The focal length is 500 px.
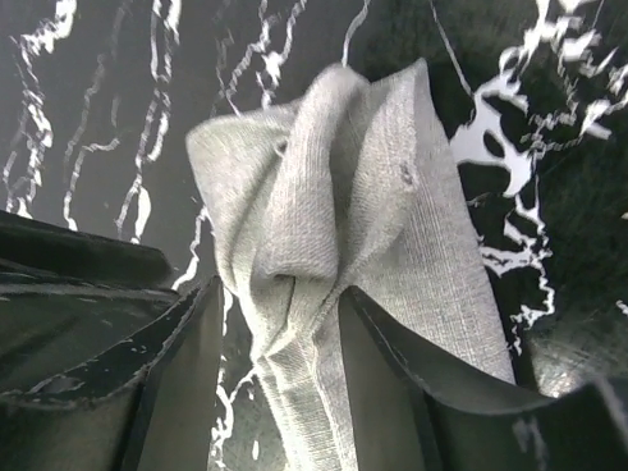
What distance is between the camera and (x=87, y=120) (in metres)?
0.277

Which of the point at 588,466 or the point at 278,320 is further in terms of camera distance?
the point at 278,320

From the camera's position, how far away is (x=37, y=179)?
1.027ft

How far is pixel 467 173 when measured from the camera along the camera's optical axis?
16.9 cm

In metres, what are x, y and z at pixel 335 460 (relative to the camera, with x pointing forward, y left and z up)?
(0.185, -0.008, -0.082)

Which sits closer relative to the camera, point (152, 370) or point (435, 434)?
point (435, 434)

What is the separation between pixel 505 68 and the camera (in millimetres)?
158

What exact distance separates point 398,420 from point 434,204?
0.306ft

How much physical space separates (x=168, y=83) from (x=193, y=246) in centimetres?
8.0

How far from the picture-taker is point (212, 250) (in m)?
0.237

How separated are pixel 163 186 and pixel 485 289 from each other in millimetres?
163

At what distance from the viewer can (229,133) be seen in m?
0.186

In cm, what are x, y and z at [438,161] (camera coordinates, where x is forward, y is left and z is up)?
(16.4, -4.0, 2.4)

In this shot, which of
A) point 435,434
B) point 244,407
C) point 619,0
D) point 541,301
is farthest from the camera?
point 244,407

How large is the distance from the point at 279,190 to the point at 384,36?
0.070 m

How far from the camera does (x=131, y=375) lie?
3.09 inches

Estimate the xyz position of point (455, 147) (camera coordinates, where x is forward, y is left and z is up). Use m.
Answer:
(0.170, -0.047, 0.029)

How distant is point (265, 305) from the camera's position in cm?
16.8

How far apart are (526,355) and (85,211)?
9.64 inches

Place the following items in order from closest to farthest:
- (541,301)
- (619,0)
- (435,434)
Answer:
(435,434) → (619,0) → (541,301)

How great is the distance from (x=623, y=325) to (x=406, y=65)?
0.106 metres

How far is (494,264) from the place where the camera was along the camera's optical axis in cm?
16.9

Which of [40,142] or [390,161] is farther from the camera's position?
[40,142]
